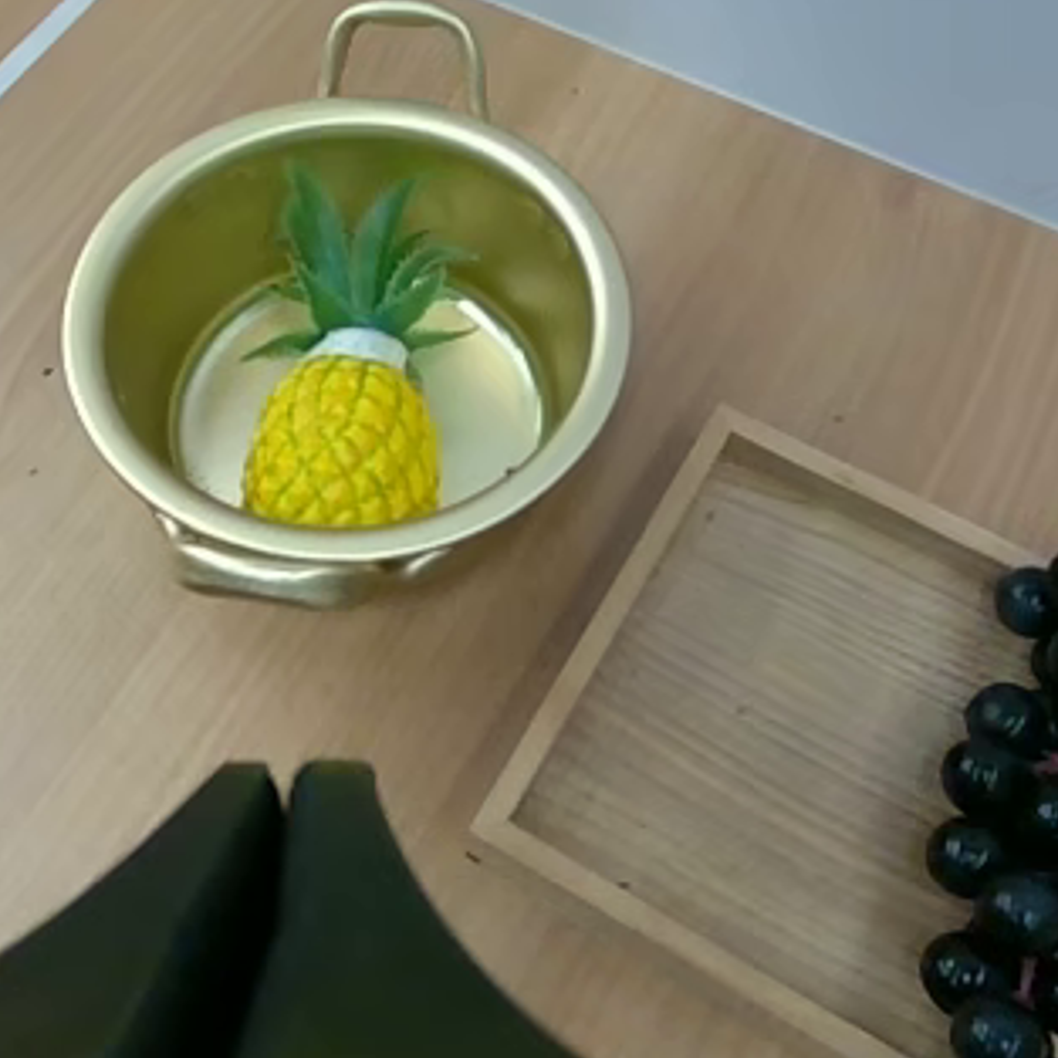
### Width of the pot please. Use a full sentence.
Width-wise, the pot comes in at 16.5 cm.

